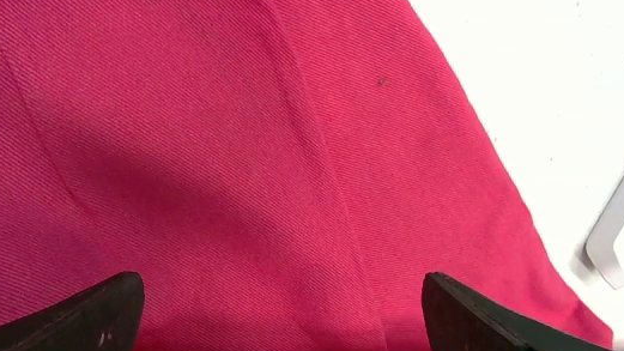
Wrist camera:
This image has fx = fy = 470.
[request] How big is the sideways gap from the hand to the cloth at (224, 176), and which way in cm?
[reply] Left 2.7 centimeters.
[request] Measured only along the gripper's pointing direction, how far away from the fingertips is the cloth at (224, 176) in cm?
[reply] 6.5 centimeters.
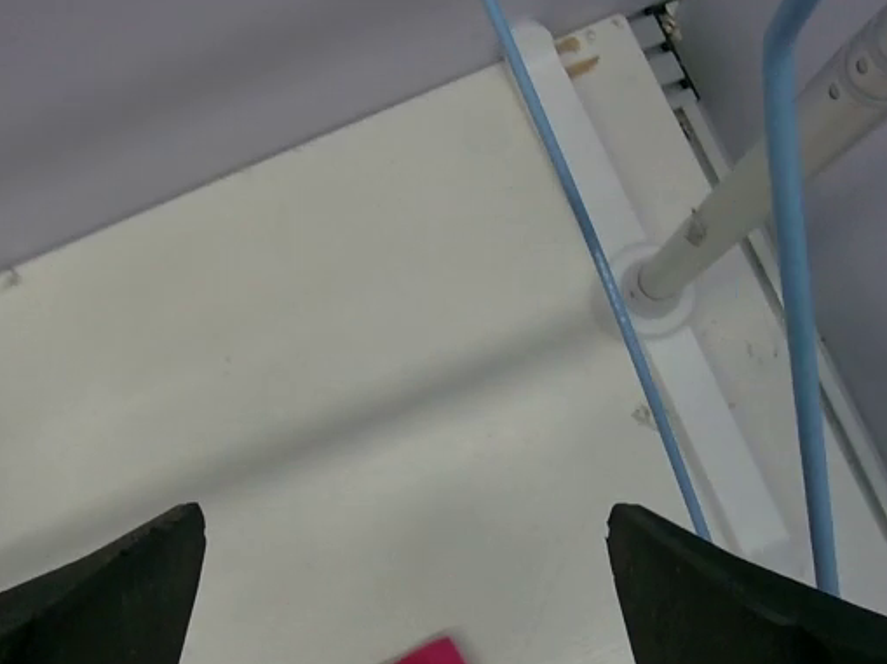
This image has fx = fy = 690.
[request] How big is the sideways gap from the hand to the post at (750, 187), and which way in cm?
[reply] Right 12.9 centimeters.
[request] Measured only along the gripper's pointing direction, how far away from the fingertips is the post at (750, 187) in cm?
[reply] 14.6 centimeters.
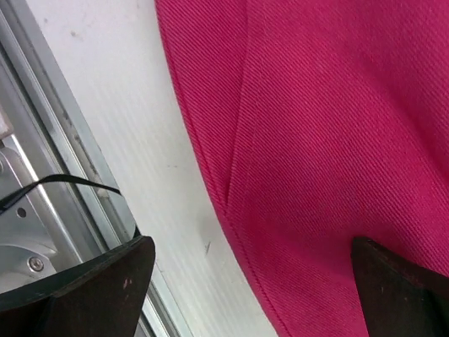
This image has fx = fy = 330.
[request] How big is the sideways gap from the hand to the trousers at (370, 144), and which way in cm?
[reply] Right 5.0 centimeters.
[request] Measured only along the gripper's pointing direction, how far away from the fingertips is the trousers at (370, 144) in cm?
[reply] 2.4 centimeters.
